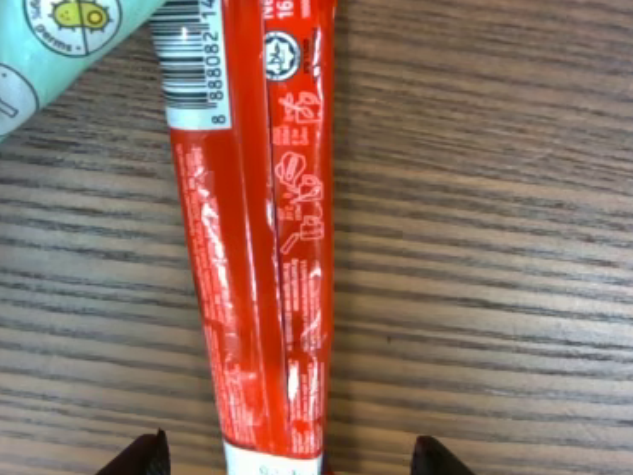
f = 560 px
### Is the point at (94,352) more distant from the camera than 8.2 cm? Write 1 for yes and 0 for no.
1

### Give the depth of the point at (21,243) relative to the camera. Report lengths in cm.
12.5 cm

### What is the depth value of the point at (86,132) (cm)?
11.0 cm

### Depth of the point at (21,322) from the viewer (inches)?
5.4 in

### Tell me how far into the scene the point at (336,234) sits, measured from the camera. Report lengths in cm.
12.0 cm

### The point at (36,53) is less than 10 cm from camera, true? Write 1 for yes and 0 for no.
1

